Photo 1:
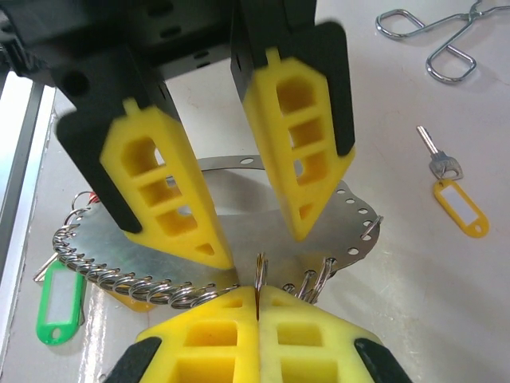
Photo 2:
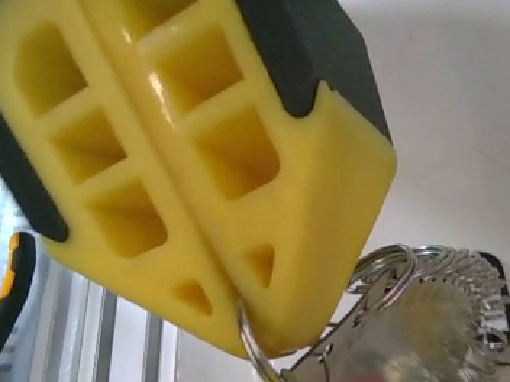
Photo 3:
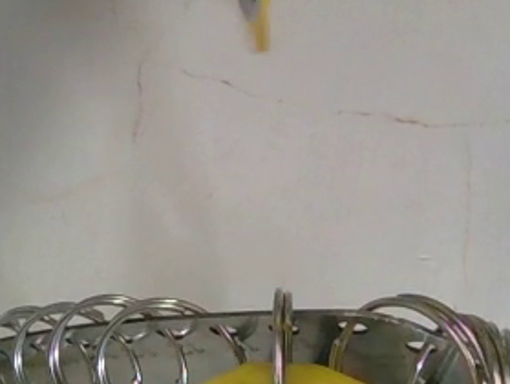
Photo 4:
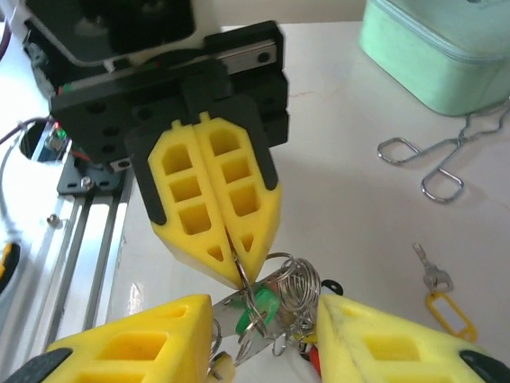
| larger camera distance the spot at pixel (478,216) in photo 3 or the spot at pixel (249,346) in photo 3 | spot at pixel (478,216) in photo 3 |
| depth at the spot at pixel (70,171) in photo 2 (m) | 0.088 |
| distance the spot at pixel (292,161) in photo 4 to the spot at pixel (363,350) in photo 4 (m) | 0.360 |
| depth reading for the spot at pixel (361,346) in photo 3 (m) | 0.097 |
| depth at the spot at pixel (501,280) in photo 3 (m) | 0.261 |
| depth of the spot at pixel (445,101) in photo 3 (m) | 0.296 |
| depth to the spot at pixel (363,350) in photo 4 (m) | 0.065 |
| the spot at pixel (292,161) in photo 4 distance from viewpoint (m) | 0.418 |
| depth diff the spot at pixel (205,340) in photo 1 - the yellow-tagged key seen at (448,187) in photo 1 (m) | -0.161 |
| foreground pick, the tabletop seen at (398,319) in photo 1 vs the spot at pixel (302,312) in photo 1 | spot at pixel (302,312) in photo 1 |
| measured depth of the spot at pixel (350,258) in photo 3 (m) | 0.259 |
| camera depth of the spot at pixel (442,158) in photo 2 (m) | 0.291 |
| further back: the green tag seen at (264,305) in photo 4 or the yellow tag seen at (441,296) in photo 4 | yellow tag |
